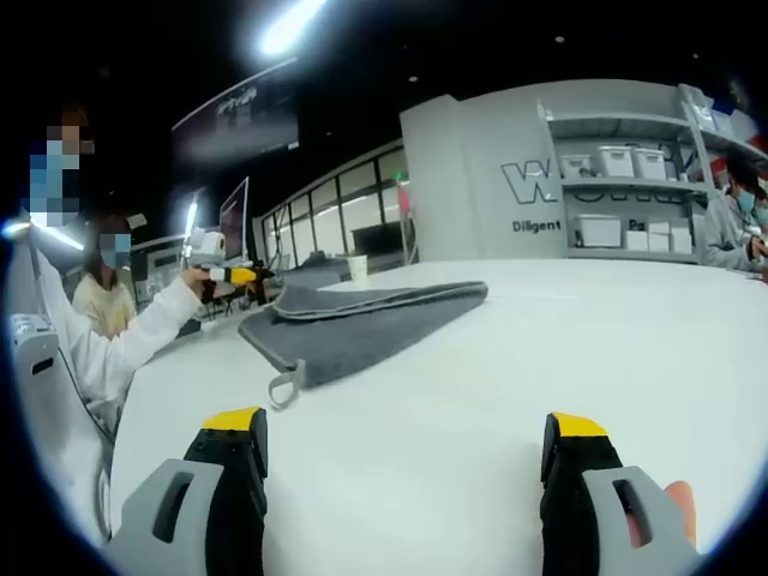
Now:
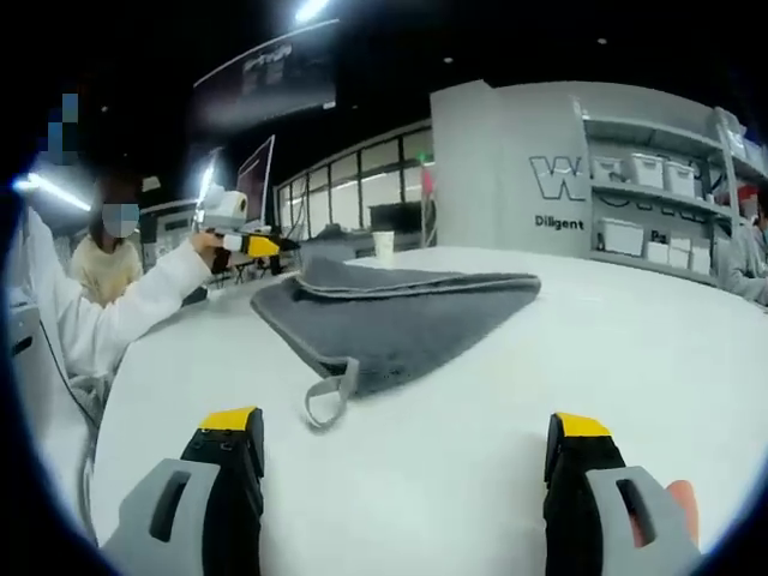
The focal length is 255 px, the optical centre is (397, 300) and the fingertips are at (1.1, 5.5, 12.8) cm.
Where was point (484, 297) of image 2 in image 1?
[430, 306]
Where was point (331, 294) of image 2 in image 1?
[301, 317]
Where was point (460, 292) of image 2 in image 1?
[409, 304]
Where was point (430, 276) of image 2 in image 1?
[386, 293]
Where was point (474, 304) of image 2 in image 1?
[420, 314]
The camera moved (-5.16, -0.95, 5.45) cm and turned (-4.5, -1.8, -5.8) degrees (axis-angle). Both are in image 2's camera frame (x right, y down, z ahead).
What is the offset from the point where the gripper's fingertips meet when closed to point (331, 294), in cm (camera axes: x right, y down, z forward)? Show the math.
In image 1: (301, 317)
Lens distortion: too large to triangulate
Depth ≈ 32.2 cm
Right of the camera ≈ -8.5 cm
Down from the camera ≈ -0.7 cm
Offset = (right, down, depth) - fingertips = (-8.5, -0.7, 32.2) - (1.1, 5.5, 12.8) = (-9.6, -6.2, 19.4) cm
Is that point where the fingertips would close? no
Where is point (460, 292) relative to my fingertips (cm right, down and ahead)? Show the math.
In image 1: (409, 304)
Lens distortion: small
With the camera's turn undone = (409, 304) rotated by (4.5, 1.8, 5.8) degrees = (418, 286)
Parallax in x = 418 - 460 = -42 px
Pixels from centre = 418 - 397 = 21 px
Depth = (focal length · move right - pixels from centre · move ahead) / parallax = (255 · (-5.16) - 21 · 5.45) / (-42) = (-1315.8 - 114.45) / (-42) = -1430.25 / (-42) = 34.1 cm
Right of the camera = (x - centre x) · depth / focal length = (460 - 397) · 34.1 / 255 = 8.4 cm
Down from the camera = (y - centre y) · depth / focal length = (292 - 300) · 34.1 / 255 = -1.1 cm
Offset = (right, down, depth) - fingertips = (8.4, -1.1, 34.1) - (1.1, 5.5, 12.8) = (7.3, -6.6, 21.3) cm
Is that point where the fingertips would close? no
